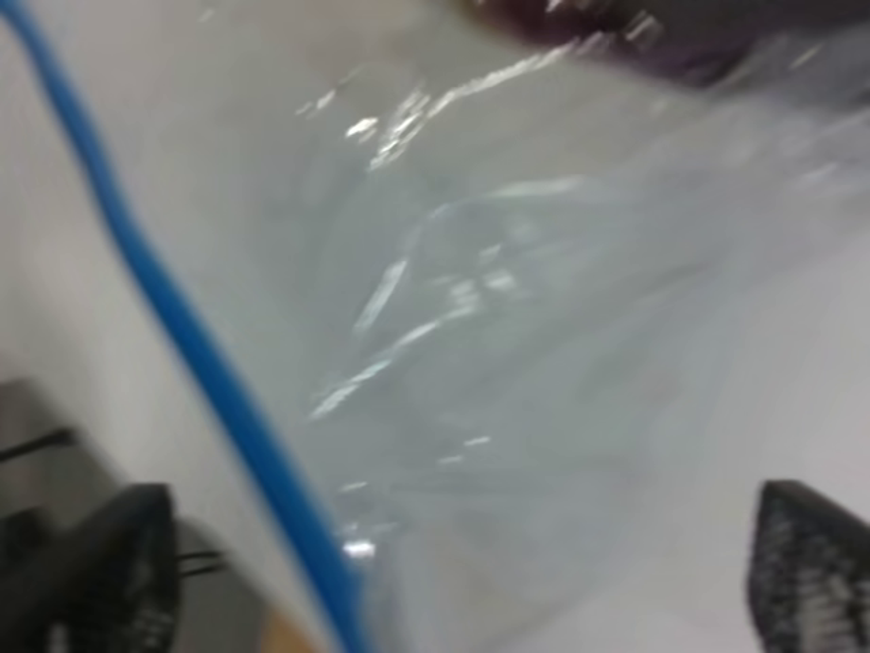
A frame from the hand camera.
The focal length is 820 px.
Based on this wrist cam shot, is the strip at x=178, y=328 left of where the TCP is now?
yes

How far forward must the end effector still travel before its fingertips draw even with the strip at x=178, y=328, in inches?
11.2 in

